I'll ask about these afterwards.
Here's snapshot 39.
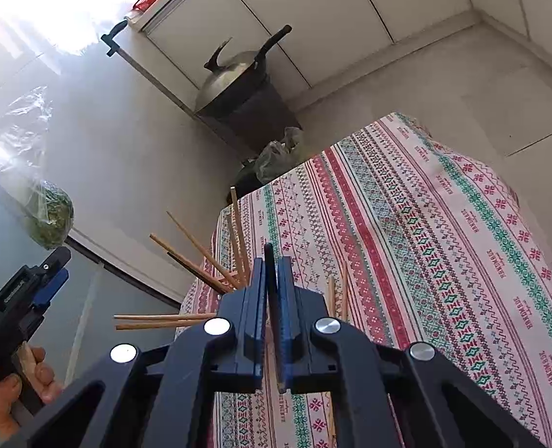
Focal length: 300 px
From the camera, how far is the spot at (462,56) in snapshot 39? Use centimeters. I'd estimate 82.7 cm.
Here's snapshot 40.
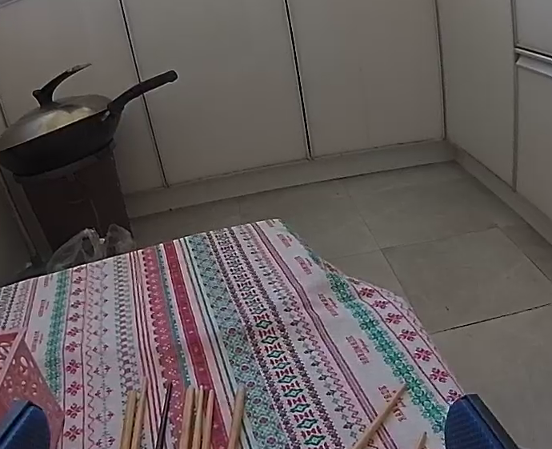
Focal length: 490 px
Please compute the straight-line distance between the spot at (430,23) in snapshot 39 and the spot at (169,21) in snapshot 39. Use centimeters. 104.3 cm or so.
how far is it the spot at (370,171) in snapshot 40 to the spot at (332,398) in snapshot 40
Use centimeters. Close to 109.1 cm.
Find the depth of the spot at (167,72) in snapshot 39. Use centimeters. About 104.0 cm.
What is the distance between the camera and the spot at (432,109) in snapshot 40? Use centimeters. 133.1 cm from the camera.
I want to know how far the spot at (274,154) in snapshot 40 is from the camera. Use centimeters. 134.6 cm or so.
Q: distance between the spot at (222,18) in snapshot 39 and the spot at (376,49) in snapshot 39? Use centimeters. Somewhere around 61.5 cm.
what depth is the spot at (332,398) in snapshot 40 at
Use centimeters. The depth is 37.7 cm.
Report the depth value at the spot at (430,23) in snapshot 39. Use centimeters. That's 87.7 cm.
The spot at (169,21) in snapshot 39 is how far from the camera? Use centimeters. Roughly 92.6 cm from the viewpoint.
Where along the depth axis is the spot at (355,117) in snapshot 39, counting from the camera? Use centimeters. I'd estimate 103.6 cm.
